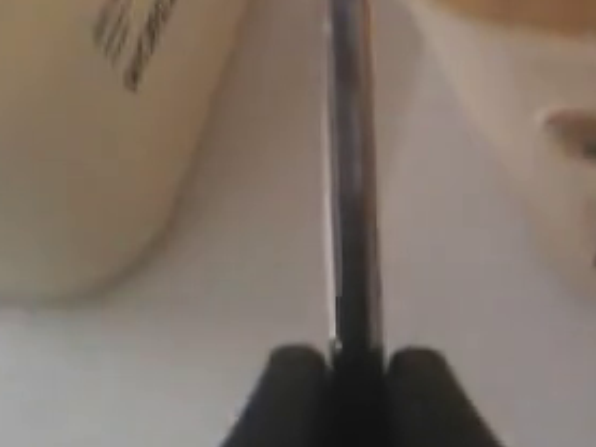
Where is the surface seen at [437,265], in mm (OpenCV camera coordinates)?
(49, 15, 374)

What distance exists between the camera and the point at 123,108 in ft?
1.252

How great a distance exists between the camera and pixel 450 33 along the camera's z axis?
0.743 ft

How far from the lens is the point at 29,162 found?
13.62 inches

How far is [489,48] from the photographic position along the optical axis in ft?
0.722

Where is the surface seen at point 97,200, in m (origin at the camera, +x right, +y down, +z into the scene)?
(-0.071, -0.008, 0.379)

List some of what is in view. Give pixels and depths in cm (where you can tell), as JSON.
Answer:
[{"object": "steel knife", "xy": [343, 106]}, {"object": "circle bin", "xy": [82, 106], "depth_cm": 35.9}]

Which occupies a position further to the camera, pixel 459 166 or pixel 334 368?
pixel 459 166

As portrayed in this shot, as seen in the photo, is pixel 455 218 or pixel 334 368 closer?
pixel 334 368

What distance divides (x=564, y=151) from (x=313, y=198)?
0.172 metres

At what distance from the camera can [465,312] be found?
35.9cm

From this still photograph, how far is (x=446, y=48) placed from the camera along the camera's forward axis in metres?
0.235

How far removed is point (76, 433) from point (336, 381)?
30.3 centimetres

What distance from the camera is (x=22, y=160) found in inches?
13.54

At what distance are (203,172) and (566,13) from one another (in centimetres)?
16.3

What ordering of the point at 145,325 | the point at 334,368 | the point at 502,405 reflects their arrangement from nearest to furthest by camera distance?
the point at 334,368
the point at 502,405
the point at 145,325

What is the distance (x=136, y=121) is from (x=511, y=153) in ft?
0.566

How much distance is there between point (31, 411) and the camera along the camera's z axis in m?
0.409
